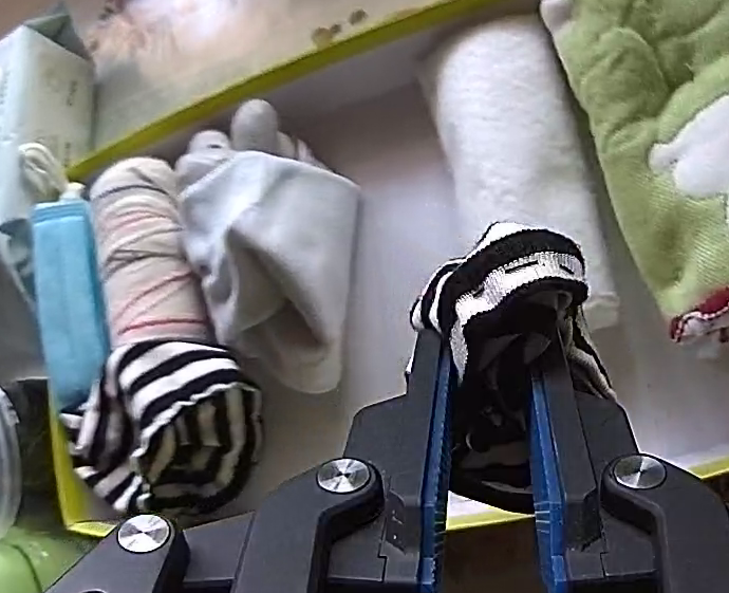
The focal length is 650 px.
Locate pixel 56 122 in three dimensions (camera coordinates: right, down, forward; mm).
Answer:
(-152, -76, 282)

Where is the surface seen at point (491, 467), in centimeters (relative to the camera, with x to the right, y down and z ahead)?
(2.4, 3.5, 12.5)

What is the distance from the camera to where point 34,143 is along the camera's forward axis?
0.25 meters

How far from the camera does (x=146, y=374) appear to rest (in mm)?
201

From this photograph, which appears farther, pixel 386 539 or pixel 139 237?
pixel 139 237

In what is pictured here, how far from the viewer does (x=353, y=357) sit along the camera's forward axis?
221mm

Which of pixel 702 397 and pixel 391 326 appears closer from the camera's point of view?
pixel 702 397

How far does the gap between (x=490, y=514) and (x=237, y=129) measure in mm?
146

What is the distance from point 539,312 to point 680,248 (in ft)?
0.21

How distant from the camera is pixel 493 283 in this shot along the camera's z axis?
0.10 m

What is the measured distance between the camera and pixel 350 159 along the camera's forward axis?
0.23m

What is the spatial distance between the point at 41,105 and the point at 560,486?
0.29 meters

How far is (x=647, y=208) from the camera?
152 millimetres

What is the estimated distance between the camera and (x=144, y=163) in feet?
0.77

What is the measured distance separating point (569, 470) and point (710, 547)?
0.02 m

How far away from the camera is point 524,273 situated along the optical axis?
4.03 inches

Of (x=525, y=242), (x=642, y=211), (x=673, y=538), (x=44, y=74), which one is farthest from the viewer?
(x=44, y=74)

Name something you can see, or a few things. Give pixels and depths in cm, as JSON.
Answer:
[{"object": "yellow-rimmed tray", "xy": [314, 65], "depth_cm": 21.6}]
